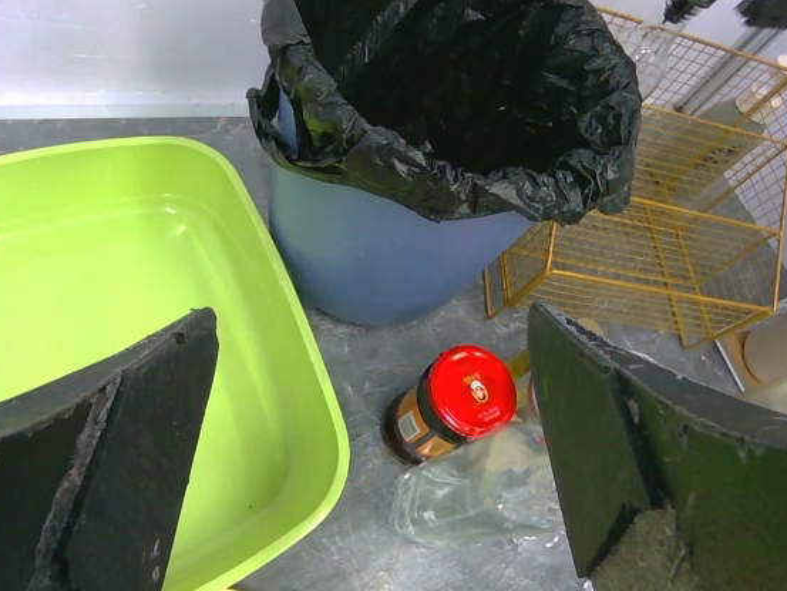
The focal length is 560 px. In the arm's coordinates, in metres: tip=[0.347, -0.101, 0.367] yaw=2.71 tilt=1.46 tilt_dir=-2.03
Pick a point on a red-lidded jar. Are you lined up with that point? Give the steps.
Red-lidded jar: at (463, 399)
Going straight down, the gripper lands at: (263, 517)
Gap right in the picture ≈ 0.122 m
Gap up in the picture ≈ 0.064 m
Picture right, in the arm's axes = (cos(yaw), sin(yaw)) = (cos(2.71), sin(2.71)) = (-0.908, 0.418)
Picture up, in the arm's axes = (-sin(yaw), cos(yaw)) = (-0.418, -0.908)
Move = gap right × picture right + gap up × picture up = 0.122 × (-0.908, 0.418) + 0.064 × (-0.418, -0.908) = (-0.138, -0.007) m
New position = tip + move = (0.347, -0.101) + (-0.138, -0.007) = (0.209, -0.108) m
Length of the move = √((-0.138)² + (-0.007)²) = 0.138 m
Lined up (within 0.02 m)? 0.138 ≥ 0.02, so no
